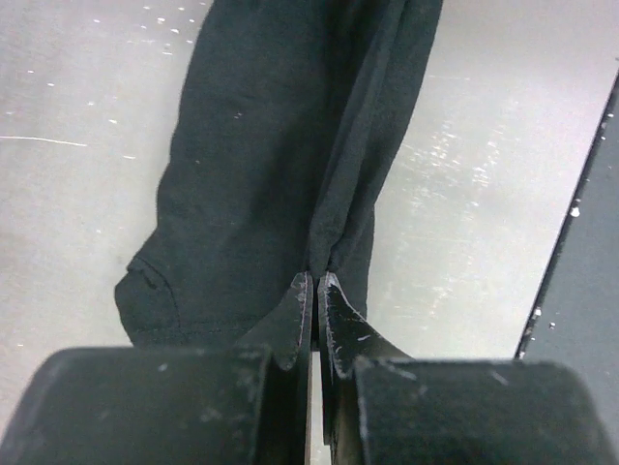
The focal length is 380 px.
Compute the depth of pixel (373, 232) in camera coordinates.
About 7.7 in from the camera.
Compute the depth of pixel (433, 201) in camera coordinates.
About 7.7 in from the camera.
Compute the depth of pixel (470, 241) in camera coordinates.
About 7.6 in from the camera.
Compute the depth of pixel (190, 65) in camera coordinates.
About 8.1 in from the camera.
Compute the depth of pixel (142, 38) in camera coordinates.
About 8.7 in from the camera.
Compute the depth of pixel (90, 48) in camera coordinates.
About 8.8 in from the camera.
